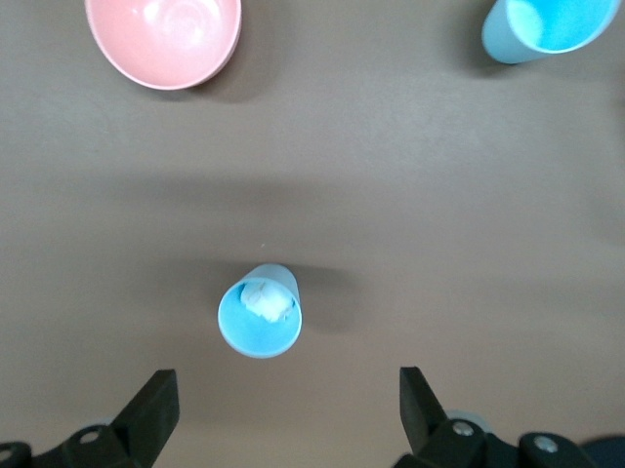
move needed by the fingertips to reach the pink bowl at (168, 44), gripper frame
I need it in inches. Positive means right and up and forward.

(-5.1, 8.7, 9.0)

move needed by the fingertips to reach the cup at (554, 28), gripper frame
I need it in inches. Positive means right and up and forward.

(8.7, 8.6, 7.3)

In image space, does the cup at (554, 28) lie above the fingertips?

yes

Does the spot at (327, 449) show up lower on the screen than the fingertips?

yes

